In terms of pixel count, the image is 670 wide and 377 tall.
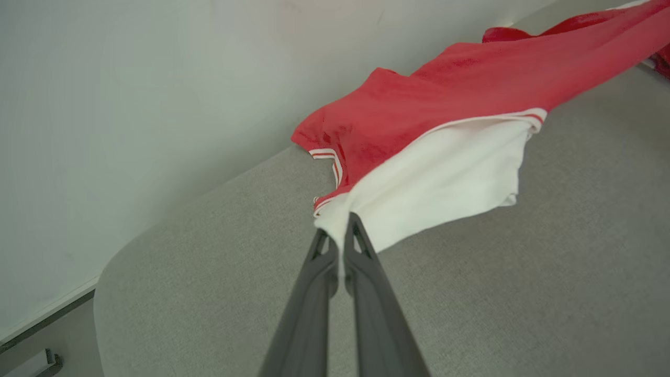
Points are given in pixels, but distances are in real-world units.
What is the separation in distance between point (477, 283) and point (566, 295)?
0.09 meters

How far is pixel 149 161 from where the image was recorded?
0.46 metres

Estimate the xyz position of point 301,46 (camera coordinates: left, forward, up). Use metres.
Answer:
(0.054, 0.431, 0.227)

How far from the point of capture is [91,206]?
0.47m

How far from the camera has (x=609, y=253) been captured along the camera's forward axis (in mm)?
264

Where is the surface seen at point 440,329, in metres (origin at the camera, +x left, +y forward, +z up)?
(-0.104, 0.247, -0.143)

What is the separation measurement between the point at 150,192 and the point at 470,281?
57.7cm

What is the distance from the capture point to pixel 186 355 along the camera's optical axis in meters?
0.27

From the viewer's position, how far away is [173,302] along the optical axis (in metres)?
0.29

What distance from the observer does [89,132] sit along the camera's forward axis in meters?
0.36

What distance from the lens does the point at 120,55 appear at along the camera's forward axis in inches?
12.20

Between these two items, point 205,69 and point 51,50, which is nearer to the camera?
point 51,50

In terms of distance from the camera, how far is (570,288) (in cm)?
25.3

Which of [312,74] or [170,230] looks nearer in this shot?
[170,230]

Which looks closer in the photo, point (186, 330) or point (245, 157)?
point (186, 330)

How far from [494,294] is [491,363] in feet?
0.20

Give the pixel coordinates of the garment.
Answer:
(445, 100)

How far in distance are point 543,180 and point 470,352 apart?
214mm
